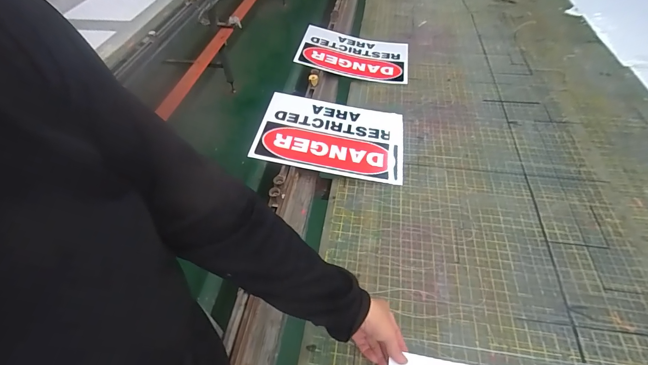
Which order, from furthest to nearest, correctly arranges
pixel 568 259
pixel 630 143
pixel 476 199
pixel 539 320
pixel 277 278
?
1. pixel 630 143
2. pixel 476 199
3. pixel 568 259
4. pixel 539 320
5. pixel 277 278

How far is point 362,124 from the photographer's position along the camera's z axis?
87.6 cm

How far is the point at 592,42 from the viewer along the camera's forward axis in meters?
1.158

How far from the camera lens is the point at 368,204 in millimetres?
719

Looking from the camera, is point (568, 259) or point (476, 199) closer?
point (568, 259)

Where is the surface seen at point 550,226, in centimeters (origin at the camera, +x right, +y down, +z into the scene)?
(45.4, 8.8, 67.4)

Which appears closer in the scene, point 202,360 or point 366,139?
point 202,360

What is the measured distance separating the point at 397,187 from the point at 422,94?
36.8cm

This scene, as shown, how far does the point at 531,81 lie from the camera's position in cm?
100.2

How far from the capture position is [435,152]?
816mm

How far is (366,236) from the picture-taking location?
669 millimetres

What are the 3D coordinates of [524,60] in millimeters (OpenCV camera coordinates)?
(656, -400, 1079)

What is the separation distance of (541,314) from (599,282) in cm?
13.5

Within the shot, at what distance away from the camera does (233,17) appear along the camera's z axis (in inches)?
79.92

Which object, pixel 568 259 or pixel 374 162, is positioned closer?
pixel 568 259

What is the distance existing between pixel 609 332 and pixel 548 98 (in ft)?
2.115

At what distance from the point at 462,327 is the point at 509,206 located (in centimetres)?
29.1

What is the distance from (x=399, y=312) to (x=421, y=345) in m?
0.058

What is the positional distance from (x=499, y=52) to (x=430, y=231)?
32.48 inches

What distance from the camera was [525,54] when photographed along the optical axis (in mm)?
1106

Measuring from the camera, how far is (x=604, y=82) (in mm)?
994

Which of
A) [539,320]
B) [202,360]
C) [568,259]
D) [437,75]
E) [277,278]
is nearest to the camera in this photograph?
[202,360]

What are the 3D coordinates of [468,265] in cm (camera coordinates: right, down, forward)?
(26.9, 15.2, 62.6)
